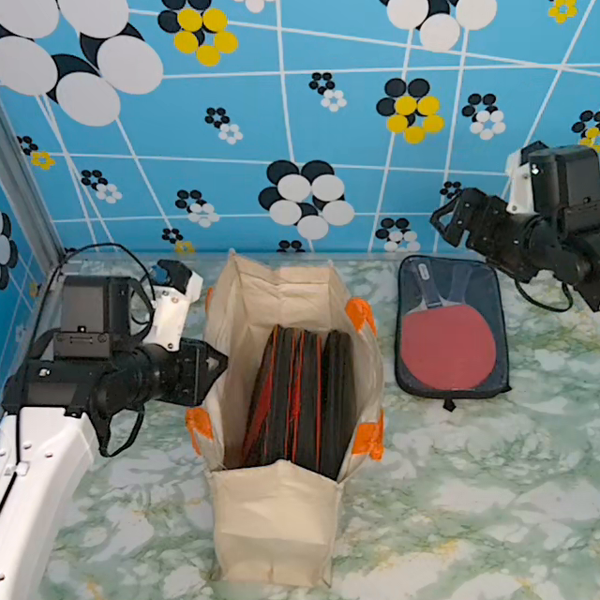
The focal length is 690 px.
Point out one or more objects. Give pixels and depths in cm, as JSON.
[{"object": "ping pong set case one", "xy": [450, 344], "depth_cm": 108.0}, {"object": "ping pong set case three", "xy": [305, 347], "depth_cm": 90.1}]
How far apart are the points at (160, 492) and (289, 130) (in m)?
0.574
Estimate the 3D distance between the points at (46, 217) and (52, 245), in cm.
5.5
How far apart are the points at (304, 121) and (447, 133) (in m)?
0.225
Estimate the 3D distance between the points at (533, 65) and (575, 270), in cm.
49.3
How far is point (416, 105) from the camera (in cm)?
104.0
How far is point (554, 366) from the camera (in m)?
1.084
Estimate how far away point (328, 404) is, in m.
0.841
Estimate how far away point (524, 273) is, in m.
0.800
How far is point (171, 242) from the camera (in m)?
1.258
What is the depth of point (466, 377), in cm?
104.5
